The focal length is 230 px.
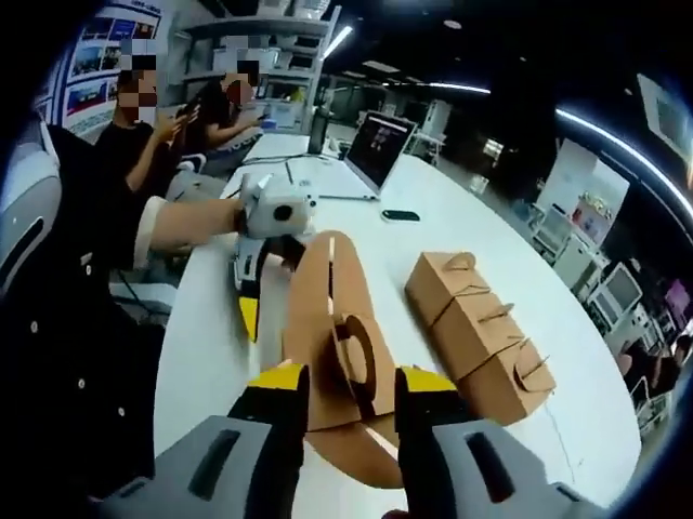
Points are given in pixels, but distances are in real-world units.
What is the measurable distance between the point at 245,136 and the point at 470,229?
132.2 centimetres

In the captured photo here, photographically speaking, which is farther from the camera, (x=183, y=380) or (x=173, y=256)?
(x=173, y=256)

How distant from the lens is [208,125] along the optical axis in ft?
3.116

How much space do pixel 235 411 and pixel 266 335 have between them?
222 mm

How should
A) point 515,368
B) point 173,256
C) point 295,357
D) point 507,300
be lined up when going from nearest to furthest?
point 295,357 → point 515,368 → point 507,300 → point 173,256

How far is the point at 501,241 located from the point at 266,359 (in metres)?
0.824

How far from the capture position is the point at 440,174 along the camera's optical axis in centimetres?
131.6

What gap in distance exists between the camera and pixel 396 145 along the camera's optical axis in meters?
0.598

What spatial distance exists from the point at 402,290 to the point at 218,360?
1.020ft

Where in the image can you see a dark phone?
[401, 215]

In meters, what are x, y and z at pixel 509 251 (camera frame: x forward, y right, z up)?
(0.666, 0.556, 0.034)

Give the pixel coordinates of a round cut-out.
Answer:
(357, 362)

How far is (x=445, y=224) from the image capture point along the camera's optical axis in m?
0.673

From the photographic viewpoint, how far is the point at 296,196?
0.245 m

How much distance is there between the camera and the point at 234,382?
20.9 cm

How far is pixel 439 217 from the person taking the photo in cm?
70.1

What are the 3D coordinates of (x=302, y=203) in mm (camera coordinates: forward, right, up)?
(251, -56, 65)

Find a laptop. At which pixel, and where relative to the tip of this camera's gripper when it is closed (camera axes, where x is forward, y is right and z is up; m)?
(379,146), offset (0.547, 0.080, 0.429)

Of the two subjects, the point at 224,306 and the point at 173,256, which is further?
the point at 173,256

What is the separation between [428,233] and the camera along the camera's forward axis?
1.948ft
